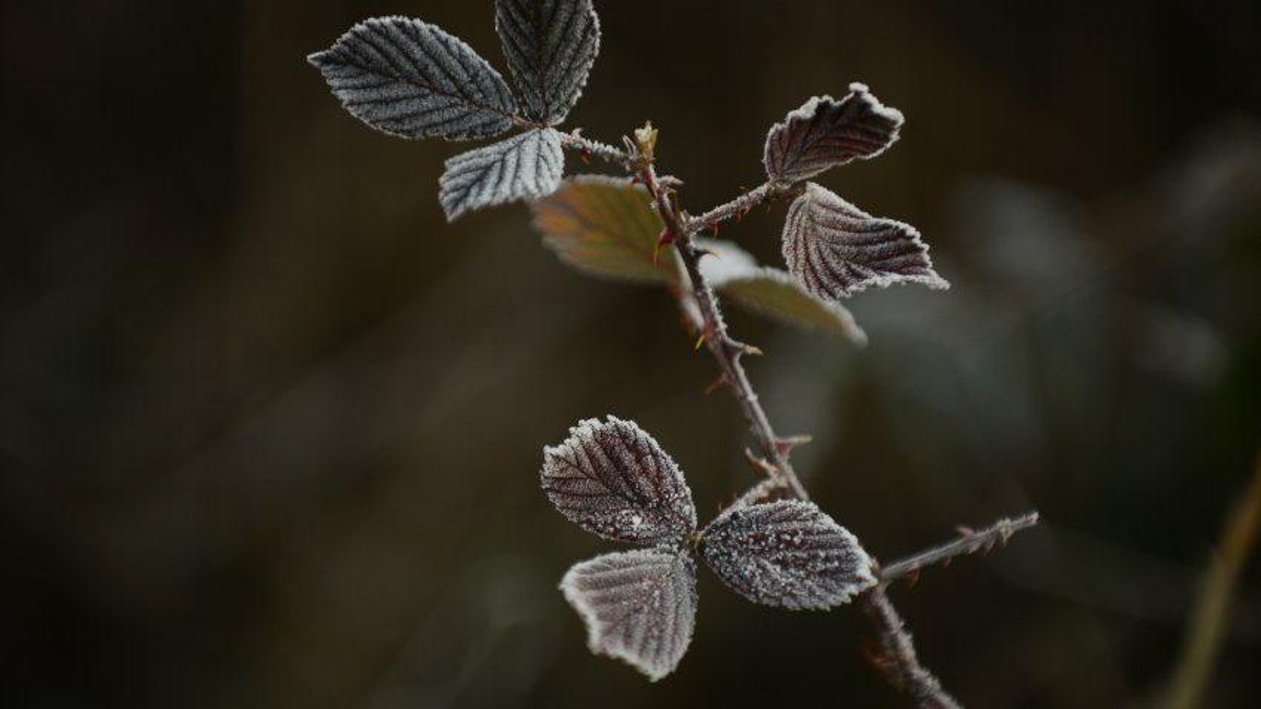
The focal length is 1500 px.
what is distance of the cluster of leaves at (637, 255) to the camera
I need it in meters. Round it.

roughly 0.31 m

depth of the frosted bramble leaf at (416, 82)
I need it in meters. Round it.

roughly 0.26 m

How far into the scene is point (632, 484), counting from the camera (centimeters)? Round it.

roughly 26 cm

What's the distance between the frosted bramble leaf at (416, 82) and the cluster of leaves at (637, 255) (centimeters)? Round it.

roughly 7 cm

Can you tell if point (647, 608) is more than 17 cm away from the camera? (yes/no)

yes

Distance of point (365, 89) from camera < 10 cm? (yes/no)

no

